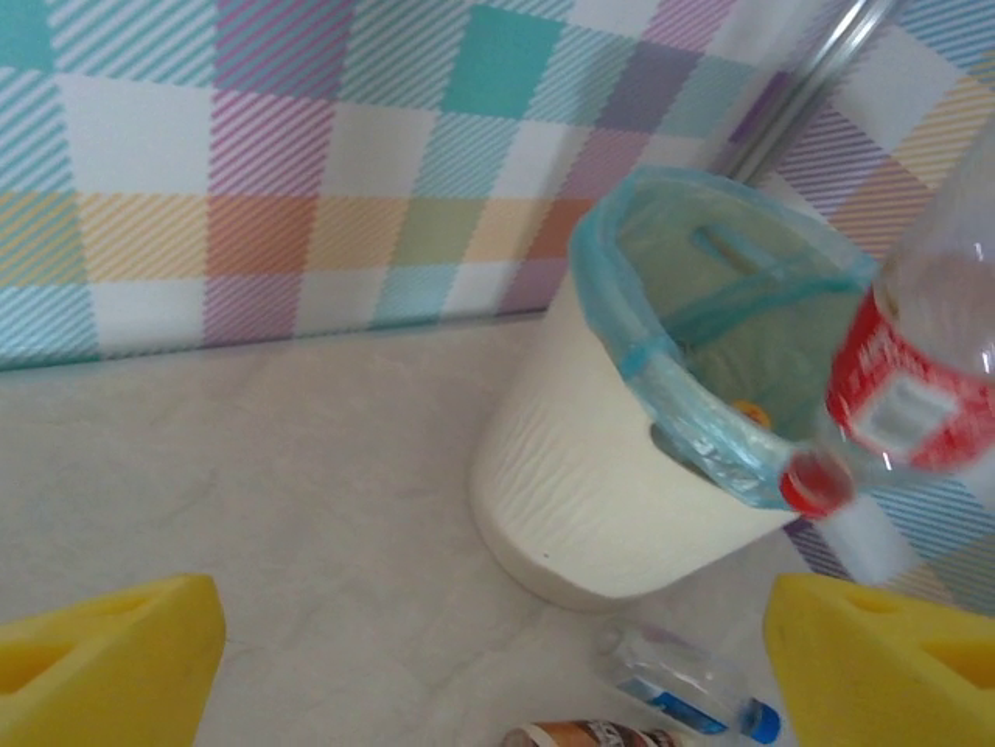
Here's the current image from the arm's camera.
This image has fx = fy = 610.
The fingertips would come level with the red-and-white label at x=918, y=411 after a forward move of 10.9 cm.
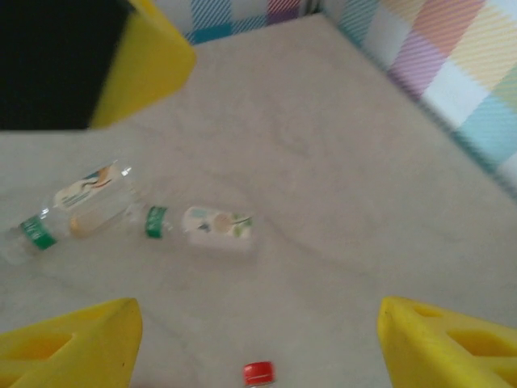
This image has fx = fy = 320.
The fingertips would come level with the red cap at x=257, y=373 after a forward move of 12.4 cm.
